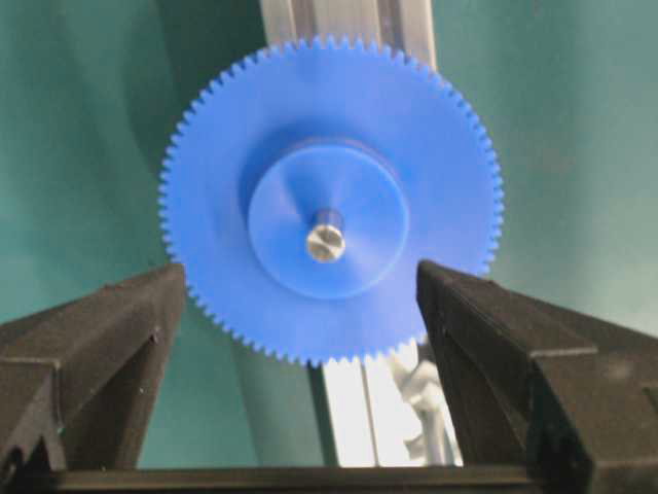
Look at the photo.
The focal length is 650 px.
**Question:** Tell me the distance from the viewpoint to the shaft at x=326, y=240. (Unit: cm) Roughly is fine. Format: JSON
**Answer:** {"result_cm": 21}

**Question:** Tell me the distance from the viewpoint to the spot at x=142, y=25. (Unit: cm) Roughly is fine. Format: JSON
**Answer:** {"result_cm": 27}

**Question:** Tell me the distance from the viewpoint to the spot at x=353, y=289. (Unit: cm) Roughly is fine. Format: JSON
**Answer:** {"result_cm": 24}

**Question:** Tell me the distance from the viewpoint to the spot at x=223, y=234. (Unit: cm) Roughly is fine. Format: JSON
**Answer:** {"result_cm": 24}

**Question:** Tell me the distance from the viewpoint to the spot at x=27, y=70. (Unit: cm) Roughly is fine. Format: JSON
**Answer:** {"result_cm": 28}

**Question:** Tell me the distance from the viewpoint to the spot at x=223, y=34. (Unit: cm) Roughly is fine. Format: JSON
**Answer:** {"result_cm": 27}

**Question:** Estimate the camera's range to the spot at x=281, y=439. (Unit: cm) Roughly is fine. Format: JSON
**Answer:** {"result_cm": 34}

